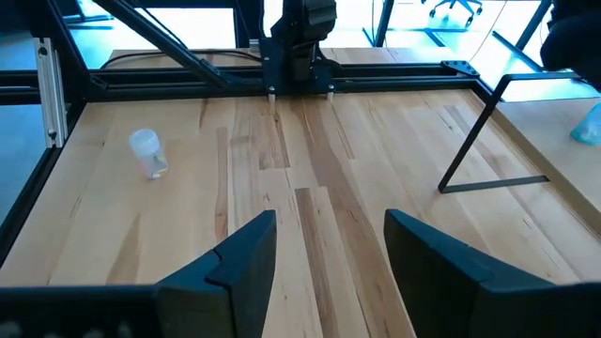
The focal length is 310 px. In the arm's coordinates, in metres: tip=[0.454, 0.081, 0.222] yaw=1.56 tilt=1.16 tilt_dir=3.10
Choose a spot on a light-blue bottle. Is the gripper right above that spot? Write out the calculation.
Light-blue bottle: pixel (585, 132)
Where the gripper would land: below the picture
Error right in the picture ≈ 0.261 m
Error up in the picture ≈ 0.166 m
Picture right, in the arm's axes = (cos(yaw), sin(yaw)) = (cos(1.56), sin(1.56)) = (0.011, 1.000)
Picture up, in the arm's axes = (-sin(yaw), cos(yaw)) = (-1.000, 0.011)
Move = error right * picture right + error up * picture up = 0.261 * (0.011, 1.000) + 0.166 * (-1.000, 0.011) = (-0.163, 0.263) m
New position = tip + move = (0.454, 0.081) + (-0.163, 0.263) = (0.291, 0.344) m
Distance to move = sqrt((-0.163)^2 + 0.263^2) = 0.309 m
Lined up (within 0.02 m)? 0.309 >= 0.02, so no
